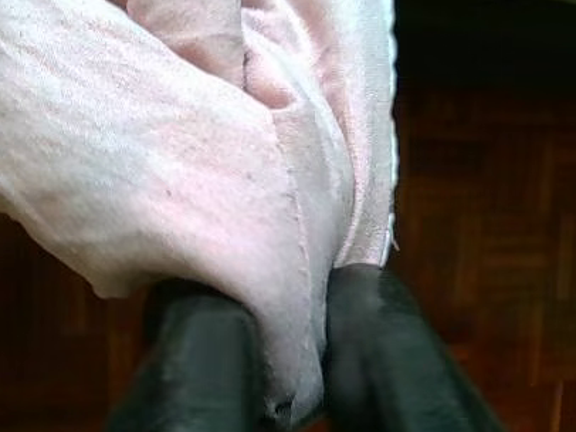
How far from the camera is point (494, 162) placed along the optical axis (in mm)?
901

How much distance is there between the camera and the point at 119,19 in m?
0.089

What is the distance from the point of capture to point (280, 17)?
102mm

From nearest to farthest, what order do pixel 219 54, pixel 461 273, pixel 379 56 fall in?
pixel 219 54
pixel 379 56
pixel 461 273

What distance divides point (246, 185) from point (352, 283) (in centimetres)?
2.0

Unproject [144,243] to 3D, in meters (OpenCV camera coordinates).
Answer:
(-0.019, 0.004, 0.073)

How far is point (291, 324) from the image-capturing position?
0.072 metres

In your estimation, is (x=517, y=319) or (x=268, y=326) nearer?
(x=268, y=326)

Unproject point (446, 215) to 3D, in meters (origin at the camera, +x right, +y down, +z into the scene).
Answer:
(0.234, 0.001, 0.873)

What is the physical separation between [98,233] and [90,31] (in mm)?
32

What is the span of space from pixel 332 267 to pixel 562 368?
102.7 centimetres

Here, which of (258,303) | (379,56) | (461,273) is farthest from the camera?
(461,273)

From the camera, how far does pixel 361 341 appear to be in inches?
2.73

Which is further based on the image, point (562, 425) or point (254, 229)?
point (562, 425)

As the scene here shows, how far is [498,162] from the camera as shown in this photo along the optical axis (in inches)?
35.58

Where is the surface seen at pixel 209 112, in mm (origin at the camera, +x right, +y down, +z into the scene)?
(-12, -15, 82)

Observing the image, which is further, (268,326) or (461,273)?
(461,273)

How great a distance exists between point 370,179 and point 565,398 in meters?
1.037

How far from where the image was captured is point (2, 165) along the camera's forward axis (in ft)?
0.271

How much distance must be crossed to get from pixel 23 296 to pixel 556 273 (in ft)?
2.673

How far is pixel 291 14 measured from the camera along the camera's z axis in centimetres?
10.3

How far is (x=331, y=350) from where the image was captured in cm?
7.3
